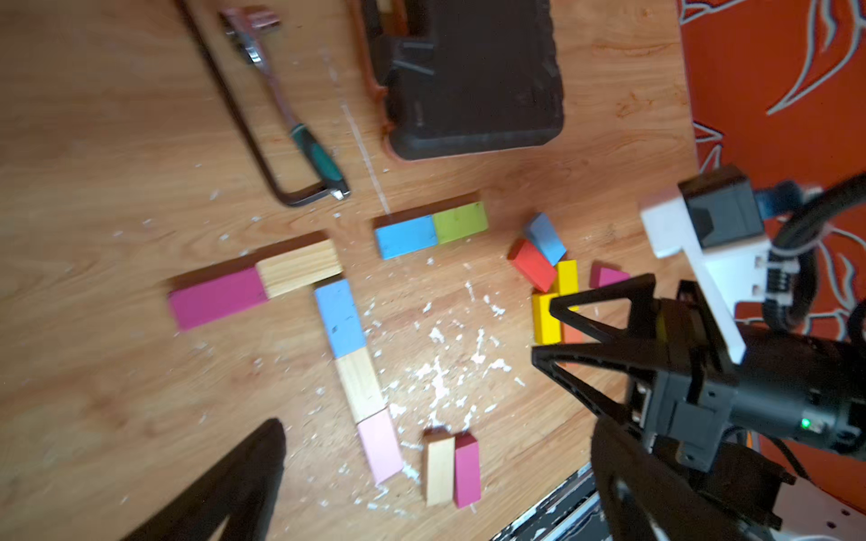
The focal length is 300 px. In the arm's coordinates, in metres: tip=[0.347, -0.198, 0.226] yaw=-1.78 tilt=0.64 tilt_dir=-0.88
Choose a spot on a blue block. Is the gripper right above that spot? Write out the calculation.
Blue block: pixel (338, 310)
Where the gripper would land: (348, 327)
Gap right in the picture ≈ -0.008 m
Gap up in the picture ≈ 0.015 m
Picture right, in the arm's axes = (cos(yaw), sin(yaw)) = (cos(-1.78), sin(-1.78)) = (-0.208, -0.978)
Picture up, in the arm's axes = (-sin(yaw), cos(yaw)) = (0.978, -0.208)
Move = gap right · picture right + gap up · picture up = -0.008 · (-0.208, -0.978) + 0.015 · (0.978, -0.208) = (0.016, 0.005) m
Target = tip + move = (0.347, -0.198) + (0.016, 0.005) = (0.363, -0.193) m
Distance to move = √(0.016² + 0.005²) = 0.017 m
Lined up (within 0.02 m)? 0.017 < 0.02, so yes
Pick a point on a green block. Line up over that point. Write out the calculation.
Green block: pixel (458, 222)
Where the gripper would land: (348, 327)
Gap right in the picture ≈ 0.110 m
Gap up in the picture ≈ 0.093 m
Picture right, in the arm's axes = (cos(yaw), sin(yaw)) = (cos(-1.78), sin(-1.78)) = (-0.208, -0.978)
Picture up, in the arm's axes = (-sin(yaw), cos(yaw)) = (0.978, -0.208)
Move = gap right · picture right + gap up · picture up = 0.110 · (-0.208, -0.978) + 0.093 · (0.978, -0.208) = (0.068, -0.127) m
Target = tip + move = (0.347, -0.198) + (0.068, -0.127) = (0.415, -0.325) m
Distance to move = √(0.068² + (-0.127)²) = 0.144 m
Lined up before the move (within 0.02 m)? 0.144 ≥ 0.02, so no
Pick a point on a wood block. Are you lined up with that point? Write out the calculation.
Wood block: pixel (305, 265)
Where the gripper would land: (348, 327)
Gap right in the picture ≈ -0.036 m
Gap up in the picture ≈ 0.052 m
Picture right, in the arm's axes = (cos(yaw), sin(yaw)) = (cos(-1.78), sin(-1.78)) = (-0.208, -0.978)
Picture up, in the arm's axes = (-sin(yaw), cos(yaw)) = (0.978, -0.208)
Move = gap right · picture right + gap up · picture up = -0.036 · (-0.208, -0.978) + 0.052 · (0.978, -0.208) = (0.058, 0.024) m
Target = tip + move = (0.347, -0.198) + (0.058, 0.024) = (0.405, -0.174) m
Distance to move = √(0.058² + 0.024²) = 0.063 m
Lined up (within 0.02 m)? 0.063 ≥ 0.02, so no
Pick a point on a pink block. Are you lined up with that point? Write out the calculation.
Pink block: pixel (220, 297)
Where the gripper would land: (348, 327)
Gap right in the picture ≈ -0.094 m
Gap up in the picture ≈ 0.029 m
Picture right, in the arm's axes = (cos(yaw), sin(yaw)) = (cos(-1.78), sin(-1.78)) = (-0.208, -0.978)
Picture up, in the arm's axes = (-sin(yaw), cos(yaw)) = (0.978, -0.208)
Move = gap right · picture right + gap up · picture up = -0.094 · (-0.208, -0.978) + 0.029 · (0.978, -0.208) = (0.048, 0.086) m
Target = tip + move = (0.347, -0.198) + (0.048, 0.086) = (0.395, -0.112) m
Distance to move = √(0.048² + 0.086²) = 0.098 m
Lined up (within 0.02 m)? 0.098 ≥ 0.02, so no
